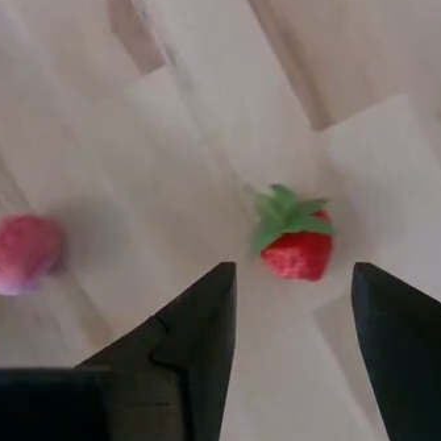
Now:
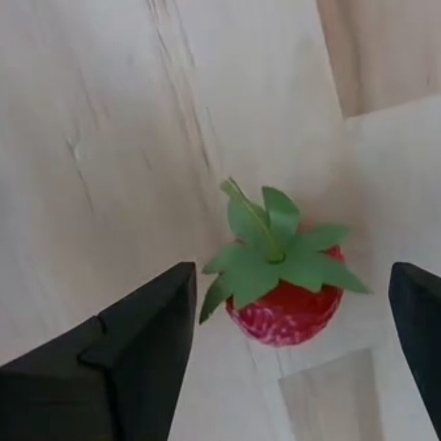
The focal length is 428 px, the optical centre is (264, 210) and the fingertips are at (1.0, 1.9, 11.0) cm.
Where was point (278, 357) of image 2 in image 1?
[308, 294]
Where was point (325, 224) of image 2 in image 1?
[313, 199]
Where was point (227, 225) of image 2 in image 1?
[255, 214]
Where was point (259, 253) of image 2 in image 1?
[273, 223]
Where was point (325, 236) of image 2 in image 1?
[313, 205]
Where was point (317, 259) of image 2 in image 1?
[309, 220]
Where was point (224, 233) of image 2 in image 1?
[254, 219]
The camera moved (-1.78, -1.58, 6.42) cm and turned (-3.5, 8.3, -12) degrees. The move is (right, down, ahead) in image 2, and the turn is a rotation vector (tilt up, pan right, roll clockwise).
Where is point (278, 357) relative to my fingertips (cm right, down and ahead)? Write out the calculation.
Match in image 1: (308, 294)
Lens distortion: small
Without the rotation = (308, 294) rotated by (3.5, -8.3, 12) degrees = (231, 268)
Disparity in y = 268 − 357 = -89 px
Pixels from centre = 268 − 210 = 58 px
Depth = (focal length × move down − pixels from centre × move ahead) ÷ disparity = (428 × (-1.58) − 58 × 6.42) ÷ (-89) = (-676.24 − 372.36) ÷ (-89) = -1048.6 ÷ (-89) = 11.8 cm
Right of the camera = (x − centre x) × depth ÷ focal length = (278 − 264) × 11.8 ÷ 428 = 0.4 cm
Down from the camera = (y − centre y) × depth ÷ focal length = (357 − 210) × 11.8 ÷ 428 = 4.1 cm
Offset = (right, down, depth) − fingertips = (0.4, 4.1, 11.8) − (1.0, 1.9, 11.0) = (-0.6, 2.2, 0.8) cm
Would the fingertips close on that exact spot? no
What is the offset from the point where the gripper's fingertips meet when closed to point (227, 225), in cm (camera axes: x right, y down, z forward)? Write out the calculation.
Match in image 1: (255, 214)
Lens distortion: small
Without the rotation = (255, 214) rotated by (3.5, -8.3, 12) degrees = (195, 179)
Disparity in y = 179 − 225 = -46 px
Pixels from centre = 179 − 210 = -31 px
Depth = (focal length × move down − pixels from centre × move ahead) ÷ disparity = (428 × (-1.58) − (-31) × 6.42) ÷ (-46) = (-676.24 − (-199.02)) ÷ (-46) = -477.22 ÷ (-46) = 10.4 cm
Right of the camera = (x − centre x) × depth ÷ focal length = (227 − 264) × 10.4 ÷ 428 = -0.9 cm
Down from the camera = (y − centre y) × depth ÷ focal length = (225 − 210) × 10.4 ÷ 428 = 0.4 cm
Offset = (right, down, depth) − fingertips = (-0.9, 0.4, 10.4) − (1.0, 1.9, 11.0) = (-1.9, -1.5, -0.6) cm
Would the fingertips close on that exact spot? maybe
